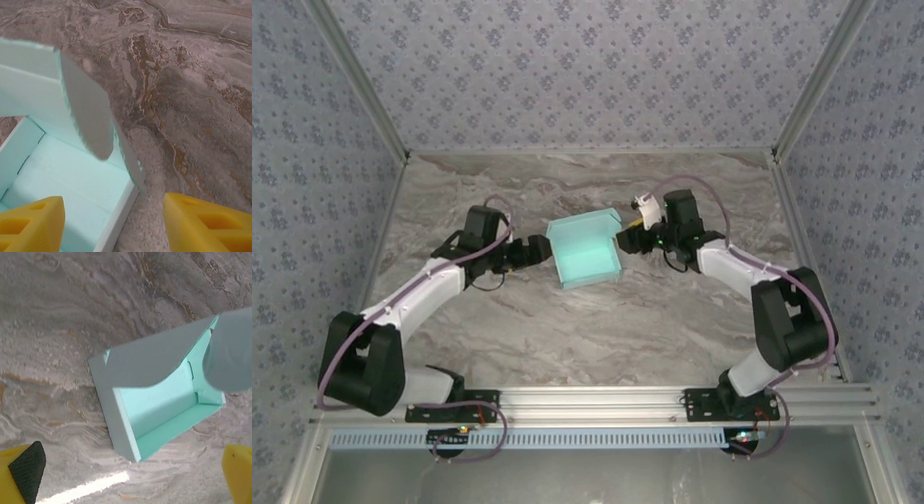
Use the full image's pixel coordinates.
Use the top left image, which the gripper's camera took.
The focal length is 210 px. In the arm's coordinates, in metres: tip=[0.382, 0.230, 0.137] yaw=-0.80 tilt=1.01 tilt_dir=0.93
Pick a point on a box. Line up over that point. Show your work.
Box: pixel (73, 178)
Where the gripper would land: (143, 227)
Offset right in the picture ≈ -0.076 m
Offset up in the picture ≈ 0.053 m
Picture right, in the arm's axes = (cos(yaw), sin(yaw)) = (cos(-0.80), sin(-0.80)) = (0.697, -0.717)
Picture up, in the arm's axes = (-sin(yaw), cos(yaw)) = (0.717, 0.697)
Move = offset right × picture right + offset up × picture up = -0.076 × (0.697, -0.717) + 0.053 × (0.717, 0.697) = (-0.015, 0.091) m
Goal = tip + move = (0.382, 0.230) + (-0.015, 0.091) = (0.367, 0.321) m
Length of the move = √((-0.015)² + 0.091²) = 0.092 m
Already lined up (within 0.02 m)? 0.092 ≥ 0.02, so no
